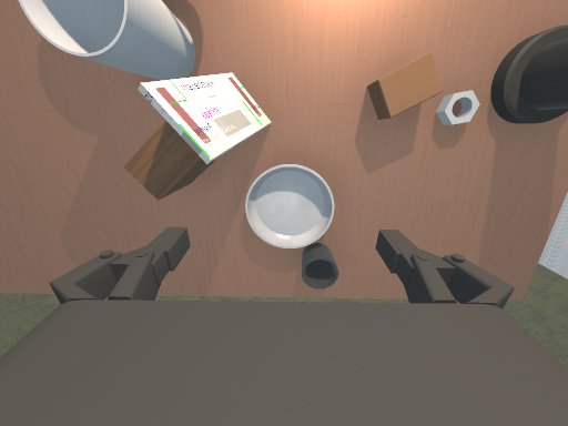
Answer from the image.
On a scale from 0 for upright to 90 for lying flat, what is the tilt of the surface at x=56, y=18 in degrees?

1

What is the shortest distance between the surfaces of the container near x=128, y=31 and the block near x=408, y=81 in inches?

8

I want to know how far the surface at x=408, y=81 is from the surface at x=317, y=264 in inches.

10

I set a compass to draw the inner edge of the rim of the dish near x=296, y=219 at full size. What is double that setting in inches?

4

